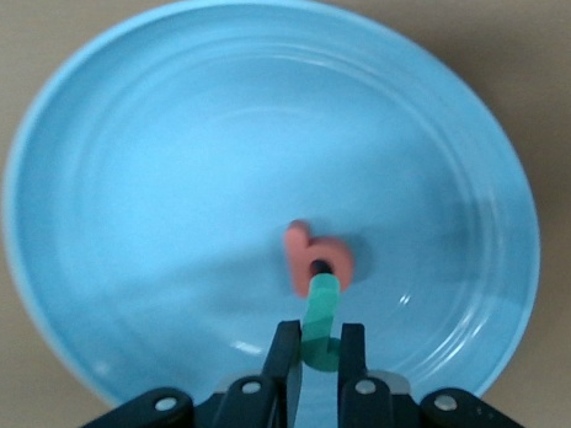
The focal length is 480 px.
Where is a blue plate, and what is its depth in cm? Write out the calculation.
Location: (220, 118)
Opposite edges: (4, 201), (529, 193)
Size in pixels = sqrt((529 - 4)^2 + (201 - 193)^2) = 525 px
Real size ≈ 18.5 cm
Depth = focal length * real size / size in pixels = 480 * 18.5 / 525 = 16.9 cm
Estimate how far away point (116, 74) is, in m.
0.163
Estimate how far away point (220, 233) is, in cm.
19.3
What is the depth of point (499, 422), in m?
0.102
